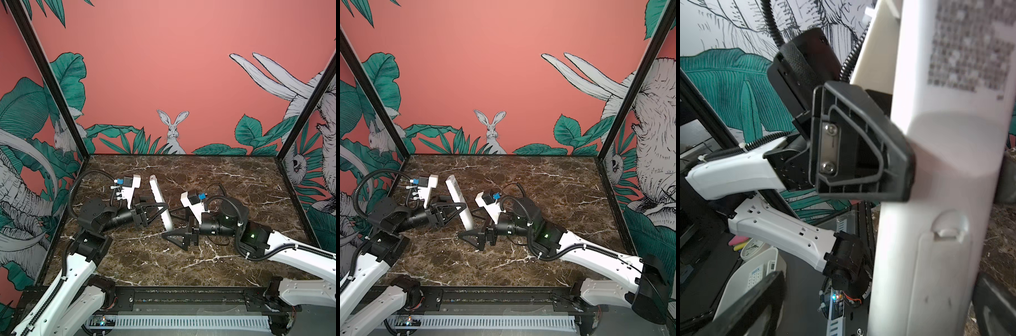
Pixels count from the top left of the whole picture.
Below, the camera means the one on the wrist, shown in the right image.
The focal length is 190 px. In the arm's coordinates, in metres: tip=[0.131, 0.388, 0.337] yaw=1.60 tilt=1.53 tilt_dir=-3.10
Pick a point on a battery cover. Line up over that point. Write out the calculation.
Battery cover: pixel (938, 279)
Going straight down, the gripper lands at: (874, 281)
Gap right in the image ≈ 0.031 m
Gap up in the image ≈ -0.008 m
Image right, in the arm's axes = (cos(yaw), sin(yaw)) = (cos(1.60), sin(1.60)) = (-0.029, 1.000)
Image up, in the arm's axes = (-sin(yaw), cos(yaw)) = (-1.000, -0.029)
Move = gap right · image right + gap up · image up = 0.031 · (-0.029, 1.000) + (-0.008) · (-1.000, -0.029) = (0.007, 0.031) m
New position = tip + move = (0.131, 0.388) + (0.007, 0.031) = (0.138, 0.419) m
Length of the move = √(0.007² + 0.031²) = 0.032 m
Lined up before moving (within 0.02 m)? 0.032 ≥ 0.02, so no
